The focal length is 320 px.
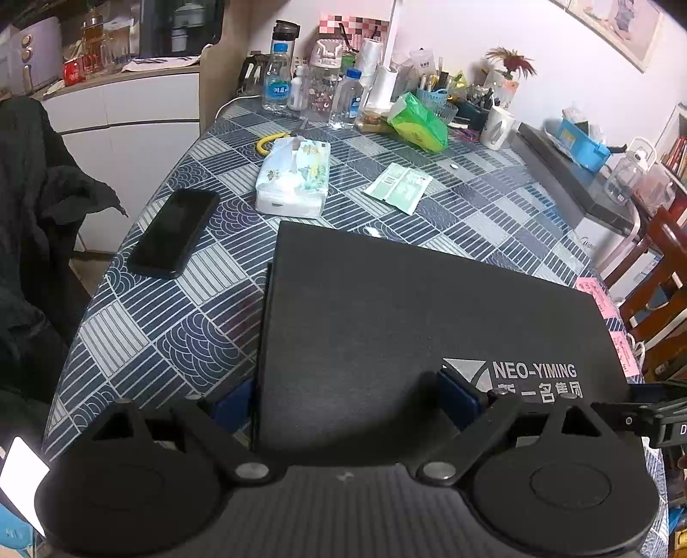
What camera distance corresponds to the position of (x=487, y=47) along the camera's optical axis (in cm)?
77.2

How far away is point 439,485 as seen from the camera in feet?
0.18

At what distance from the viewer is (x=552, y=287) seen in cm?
22.1

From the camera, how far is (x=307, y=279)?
165 millimetres

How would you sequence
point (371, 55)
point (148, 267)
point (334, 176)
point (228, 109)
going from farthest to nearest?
point (228, 109)
point (371, 55)
point (334, 176)
point (148, 267)

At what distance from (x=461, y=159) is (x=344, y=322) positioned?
0.69 m

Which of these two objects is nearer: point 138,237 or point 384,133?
point 138,237

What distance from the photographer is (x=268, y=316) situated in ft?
0.48

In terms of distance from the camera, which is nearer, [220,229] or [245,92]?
[220,229]

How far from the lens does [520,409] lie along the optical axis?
8.6cm

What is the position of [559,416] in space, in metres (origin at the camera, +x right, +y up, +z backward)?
(0.063, -0.033, -0.073)

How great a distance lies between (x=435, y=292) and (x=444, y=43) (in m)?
1.10

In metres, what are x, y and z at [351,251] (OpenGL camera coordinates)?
(0.004, 0.029, -0.183)

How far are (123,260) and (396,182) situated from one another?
43.8 cm

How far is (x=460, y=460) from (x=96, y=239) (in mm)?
1429

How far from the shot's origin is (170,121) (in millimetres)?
668

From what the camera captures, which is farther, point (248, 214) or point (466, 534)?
point (248, 214)

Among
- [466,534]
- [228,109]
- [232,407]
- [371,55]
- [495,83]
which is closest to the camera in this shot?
[466,534]

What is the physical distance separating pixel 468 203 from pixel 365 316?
0.49 m

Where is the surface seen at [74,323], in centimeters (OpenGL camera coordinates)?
(-43.7, -3.5, -38.0)

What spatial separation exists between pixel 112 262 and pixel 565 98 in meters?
1.50

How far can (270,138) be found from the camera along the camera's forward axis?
546mm

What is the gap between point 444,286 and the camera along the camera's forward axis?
0.19 metres
